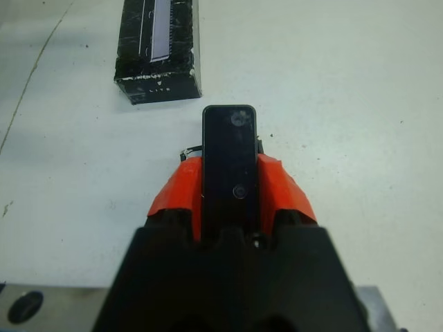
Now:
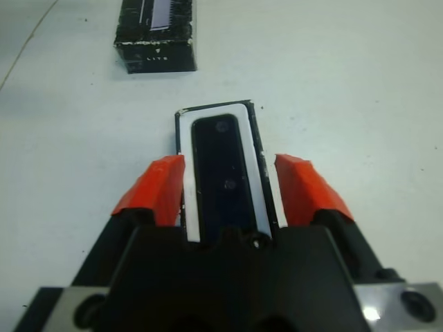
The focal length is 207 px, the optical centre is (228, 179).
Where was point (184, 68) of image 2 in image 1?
[188, 96]
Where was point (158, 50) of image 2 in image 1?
[159, 83]
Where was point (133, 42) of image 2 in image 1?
[134, 77]
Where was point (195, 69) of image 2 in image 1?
[200, 96]
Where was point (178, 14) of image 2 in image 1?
[178, 40]
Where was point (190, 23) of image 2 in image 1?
[191, 50]
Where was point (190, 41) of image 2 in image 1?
[191, 72]
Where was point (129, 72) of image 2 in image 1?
[133, 103]
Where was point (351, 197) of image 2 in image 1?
[373, 234]
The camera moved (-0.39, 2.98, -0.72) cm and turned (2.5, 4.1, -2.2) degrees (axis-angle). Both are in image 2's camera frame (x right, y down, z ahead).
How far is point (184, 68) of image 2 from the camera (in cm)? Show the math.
Same point in image 1: (188, 96)
Lens distortion: small
Without the rotation = (188, 96) rotated by (-2.5, -4.1, 2.2) degrees = (176, 103)
Parallax in y = 103 - 68 = 35 px
Pixels from centre = 103 - 179 = -76 px
Depth = (focal length * move down - pixels from centre * move ahead) / parallax = (207 * 2.98 - (-76) * (-0.72)) / 35 = (616.86 - 54.72) / 35 = 562.14 / 35 = 16.1 cm
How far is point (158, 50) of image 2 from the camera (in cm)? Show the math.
Same point in image 1: (159, 83)
Lens distortion: small
Without the rotation = (159, 83) rotated by (-2.5, -4.1, 2.2) degrees = (147, 89)
Parallax in y = 89 - 50 = 39 px
Pixels from centre = 89 - 179 = -90 px
Depth = (focal length * move down - pixels from centre * move ahead) / parallax = (207 * 2.98 - (-90) * (-0.72)) / 39 = (616.86 - 64.8) / 39 = 552.06 / 39 = 14.2 cm
